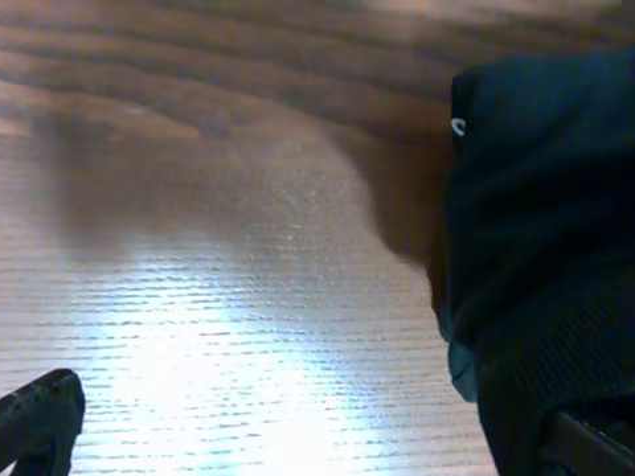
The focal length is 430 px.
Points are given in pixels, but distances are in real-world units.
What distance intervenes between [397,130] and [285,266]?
2.92 inches

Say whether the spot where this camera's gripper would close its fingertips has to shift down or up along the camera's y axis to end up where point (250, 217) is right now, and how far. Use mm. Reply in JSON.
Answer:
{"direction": "up", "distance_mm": 42}

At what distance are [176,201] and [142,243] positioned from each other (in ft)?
0.070

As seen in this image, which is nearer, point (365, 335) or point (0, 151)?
point (0, 151)

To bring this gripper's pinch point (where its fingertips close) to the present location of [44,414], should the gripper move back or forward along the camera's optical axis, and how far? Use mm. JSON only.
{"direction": "back", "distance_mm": 19}

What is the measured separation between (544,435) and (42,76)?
0.590 feet

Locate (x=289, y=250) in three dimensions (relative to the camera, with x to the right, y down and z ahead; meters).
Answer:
(-0.012, 0.005, 0.179)

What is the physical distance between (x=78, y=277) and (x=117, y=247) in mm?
18

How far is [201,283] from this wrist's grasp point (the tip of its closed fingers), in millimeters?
87

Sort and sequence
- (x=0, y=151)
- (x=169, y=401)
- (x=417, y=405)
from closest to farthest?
(x=0, y=151), (x=169, y=401), (x=417, y=405)

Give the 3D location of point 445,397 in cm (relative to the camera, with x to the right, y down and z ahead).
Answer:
(6.0, 7.6, 20.9)

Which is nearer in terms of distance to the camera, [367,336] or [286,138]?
[286,138]

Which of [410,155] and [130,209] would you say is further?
[410,155]

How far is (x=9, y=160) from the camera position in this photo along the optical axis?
14.7 centimetres

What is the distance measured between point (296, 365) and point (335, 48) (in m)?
0.133

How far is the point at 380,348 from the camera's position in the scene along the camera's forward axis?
0.196 meters

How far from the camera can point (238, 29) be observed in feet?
0.529

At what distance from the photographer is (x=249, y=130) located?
16.7cm

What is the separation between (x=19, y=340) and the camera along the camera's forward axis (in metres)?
0.156

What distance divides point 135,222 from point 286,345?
0.080 meters

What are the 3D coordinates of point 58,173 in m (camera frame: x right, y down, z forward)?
(-0.096, -0.024, 0.152)

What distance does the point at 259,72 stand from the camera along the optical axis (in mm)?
165

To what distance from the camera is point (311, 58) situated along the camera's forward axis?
0.557 feet

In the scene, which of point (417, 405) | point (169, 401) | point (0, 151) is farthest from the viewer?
point (417, 405)

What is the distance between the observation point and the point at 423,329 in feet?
0.657

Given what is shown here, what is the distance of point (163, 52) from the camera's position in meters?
0.155

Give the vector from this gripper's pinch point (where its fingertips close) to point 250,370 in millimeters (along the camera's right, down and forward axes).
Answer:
(-21, 23, 87)
